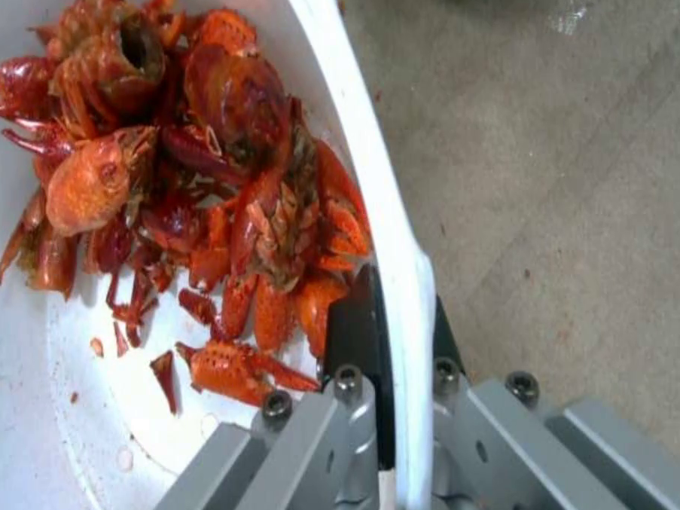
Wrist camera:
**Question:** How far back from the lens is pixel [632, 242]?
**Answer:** 0.593 m

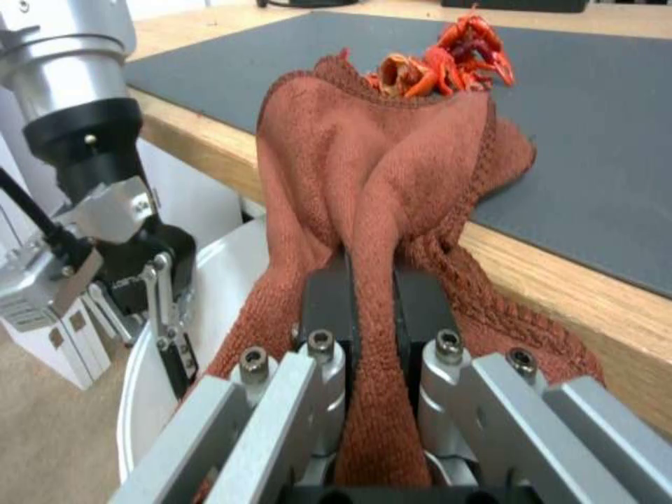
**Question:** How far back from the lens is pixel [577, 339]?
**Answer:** 0.112 m

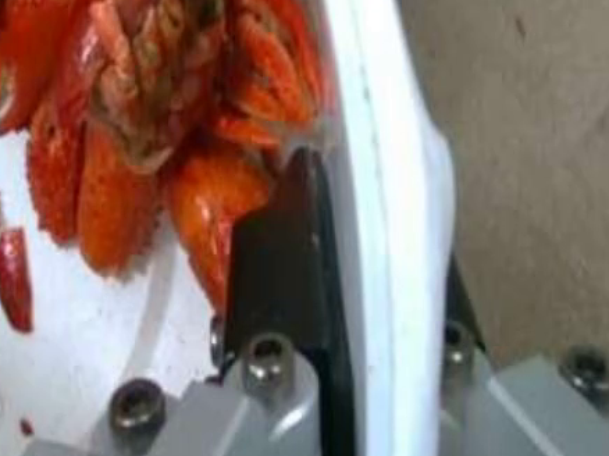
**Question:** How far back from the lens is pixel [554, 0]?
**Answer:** 0.662 m

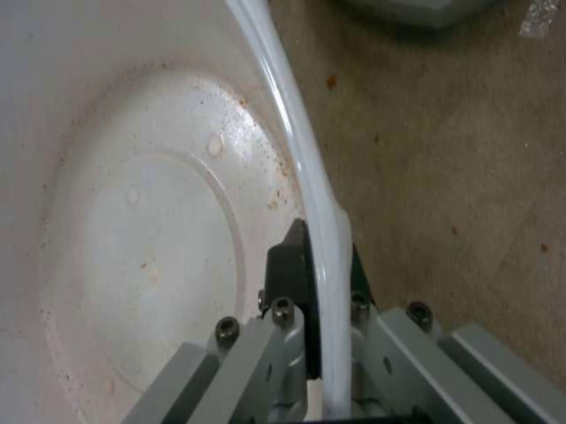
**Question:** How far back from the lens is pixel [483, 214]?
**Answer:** 0.600 m

